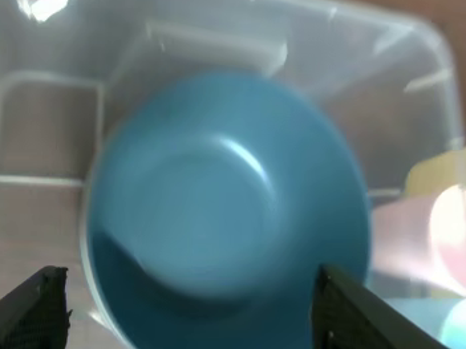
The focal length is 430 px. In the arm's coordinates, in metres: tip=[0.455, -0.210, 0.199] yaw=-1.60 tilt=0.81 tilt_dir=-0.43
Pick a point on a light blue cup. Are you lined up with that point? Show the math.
Light blue cup: pixel (227, 201)
Going straight down, the gripper lands at: (79, 268)
Gap right in the picture ≈ 0.112 m
Gap up in the picture ≈ 0.044 m
Picture right, in the arm's axes = (cos(yaw), sin(yaw)) = (cos(-1.60), sin(-1.60)) = (-0.029, -1.000)
Picture up, in the arm's axes = (-sin(yaw), cos(yaw)) = (1.000, -0.029)
Move = gap right * picture right + gap up * picture up = 0.112 * (-0.029, -1.000) + 0.044 * (1.000, -0.029) = (0.041, -0.113) m
New position = tip + move = (0.455, -0.210) + (0.041, -0.113) = (0.496, -0.323) m
Distance to move = sqrt(0.041^2 + (-0.113)^2) = 0.120 m
Lined up (within 0.02 m)? 0.120 >= 0.02, so no
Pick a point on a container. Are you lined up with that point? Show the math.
Container: pixel (77, 20)
Going straight down, the gripper lands at: (79, 268)
Gap right in the picture ≈ -0.011 m
Gap up in the picture ≈ 0.127 m
Picture right, in the arm's axes = (cos(yaw), sin(yaw)) = (cos(-1.60), sin(-1.60)) = (-0.029, -1.000)
Picture up, in the arm's axes = (-sin(yaw), cos(yaw)) = (1.000, -0.029)
Move = gap right * picture right + gap up * picture up = -0.011 * (-0.029, -1.000) + 0.127 * (1.000, -0.029) = (0.127, 0.007) m
New position = tip + move = (0.455, -0.210) + (0.127, 0.007) = (0.582, -0.203) m
Distance to move = sqrt(0.127^2 + 0.007^2) = 0.127 m
Lined up (within 0.02 m)? 0.127 >= 0.02, so no
